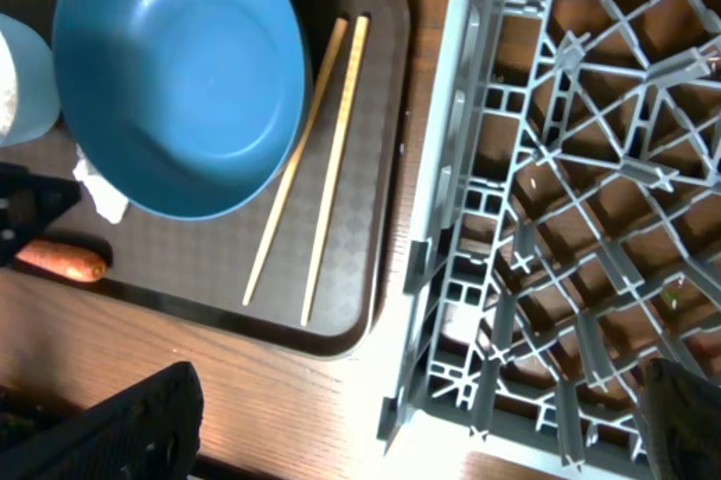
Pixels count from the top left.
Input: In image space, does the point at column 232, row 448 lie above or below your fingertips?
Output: below
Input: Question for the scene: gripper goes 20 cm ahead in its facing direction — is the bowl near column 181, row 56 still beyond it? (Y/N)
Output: Y
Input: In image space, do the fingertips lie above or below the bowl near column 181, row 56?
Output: below
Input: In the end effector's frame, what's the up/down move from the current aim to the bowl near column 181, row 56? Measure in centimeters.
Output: 5.1 cm up
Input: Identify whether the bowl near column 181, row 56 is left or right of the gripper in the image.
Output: left
